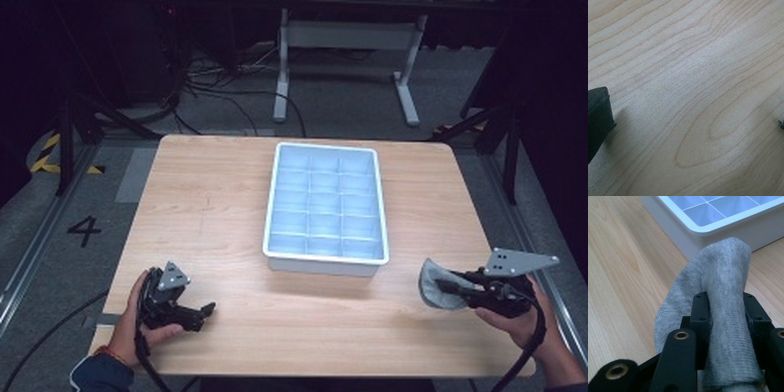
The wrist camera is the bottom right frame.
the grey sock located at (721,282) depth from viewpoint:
8.9 centimetres
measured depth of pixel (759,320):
7.5 centimetres
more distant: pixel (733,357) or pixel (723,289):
pixel (723,289)
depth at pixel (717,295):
8.6 centimetres
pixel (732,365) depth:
6.3 centimetres
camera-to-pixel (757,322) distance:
7.3 centimetres
